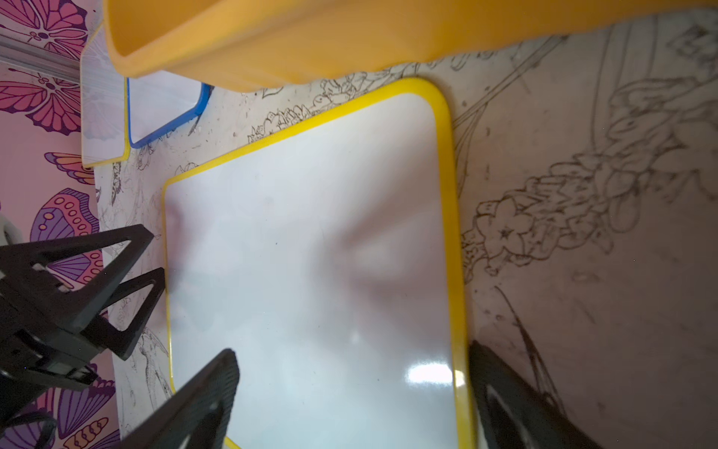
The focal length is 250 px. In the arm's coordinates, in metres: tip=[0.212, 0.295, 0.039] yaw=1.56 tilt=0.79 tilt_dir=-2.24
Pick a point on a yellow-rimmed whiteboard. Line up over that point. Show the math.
Yellow-rimmed whiteboard: at (312, 226)
Spot straight below the gripper: (393, 335)
Error right in the image ≈ -0.053 m
Error up in the image ≈ 0.046 m
Image right, in the arm's axes = (cos(yaw), sin(yaw)) = (cos(1.56), sin(1.56)) = (0.011, 1.000)
Image up, in the arm's axes = (-sin(yaw), cos(yaw)) = (-1.000, 0.011)
Move = error right × image right + error up × image up = -0.053 × (0.011, 1.000) + 0.046 × (-1.000, 0.011) = (-0.047, -0.052) m
Goal = tip + move = (0.212, 0.295) + (-0.047, -0.052) = (0.165, 0.243) m
Distance to move = √((-0.047)² + (-0.052)²) = 0.070 m
Lined up already (within 0.02 m)? 0.070 ≥ 0.02, so no
